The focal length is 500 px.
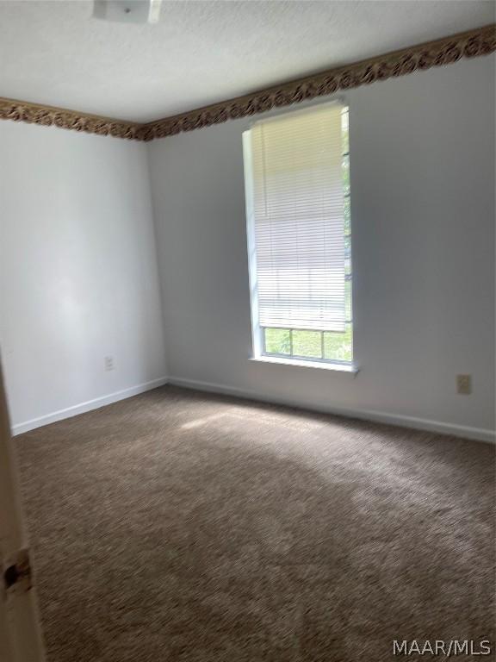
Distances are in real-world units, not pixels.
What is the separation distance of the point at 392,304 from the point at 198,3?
6.57ft

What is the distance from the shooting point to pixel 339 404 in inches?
142

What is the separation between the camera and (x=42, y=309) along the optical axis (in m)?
3.72

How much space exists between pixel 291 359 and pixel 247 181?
54.9 inches

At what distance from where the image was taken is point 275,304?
152 inches

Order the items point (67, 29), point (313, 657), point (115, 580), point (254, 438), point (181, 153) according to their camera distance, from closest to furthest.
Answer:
1. point (313, 657)
2. point (115, 580)
3. point (67, 29)
4. point (254, 438)
5. point (181, 153)

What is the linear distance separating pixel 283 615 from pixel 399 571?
497 mm

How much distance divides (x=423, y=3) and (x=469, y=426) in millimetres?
2297

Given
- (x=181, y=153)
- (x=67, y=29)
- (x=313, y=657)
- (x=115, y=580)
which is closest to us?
(x=313, y=657)

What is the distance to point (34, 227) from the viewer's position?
3635 millimetres

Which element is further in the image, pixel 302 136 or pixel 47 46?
pixel 302 136

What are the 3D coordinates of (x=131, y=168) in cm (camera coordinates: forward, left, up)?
(429, 100, 139)

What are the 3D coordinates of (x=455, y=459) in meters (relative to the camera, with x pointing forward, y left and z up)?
(2.81, -1.16, -0.72)

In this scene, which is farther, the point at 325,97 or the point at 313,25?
the point at 325,97

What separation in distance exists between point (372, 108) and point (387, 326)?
4.52 feet

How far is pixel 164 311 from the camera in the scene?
4.62 m

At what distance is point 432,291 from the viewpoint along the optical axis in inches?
121

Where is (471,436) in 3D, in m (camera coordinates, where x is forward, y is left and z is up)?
(3.06, -1.36, -0.64)

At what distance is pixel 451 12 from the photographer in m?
2.48

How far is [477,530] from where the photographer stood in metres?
2.15

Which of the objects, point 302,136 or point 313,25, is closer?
point 313,25

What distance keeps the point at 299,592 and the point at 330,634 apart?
21 centimetres

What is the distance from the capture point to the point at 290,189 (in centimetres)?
357
